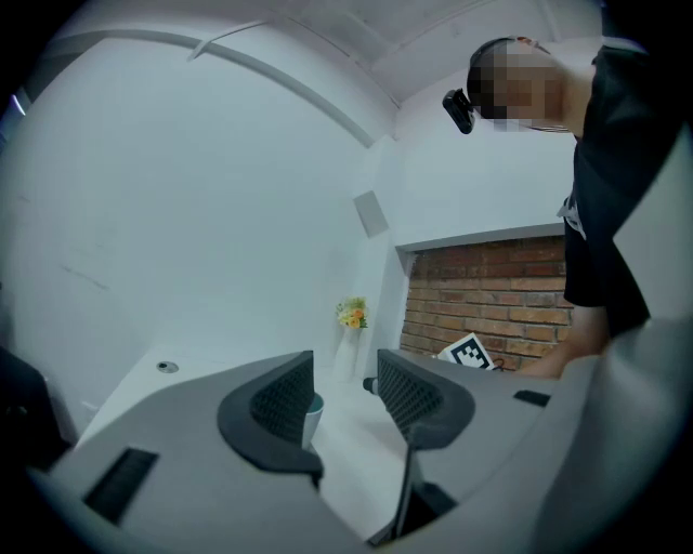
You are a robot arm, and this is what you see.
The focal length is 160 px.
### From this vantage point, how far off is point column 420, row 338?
69.7 cm

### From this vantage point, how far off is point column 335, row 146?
77.0 cm

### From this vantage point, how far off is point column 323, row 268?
72.3 cm

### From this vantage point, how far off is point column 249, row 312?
54.3 cm

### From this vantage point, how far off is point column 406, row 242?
74.0 cm

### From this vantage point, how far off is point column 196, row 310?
43.0 cm

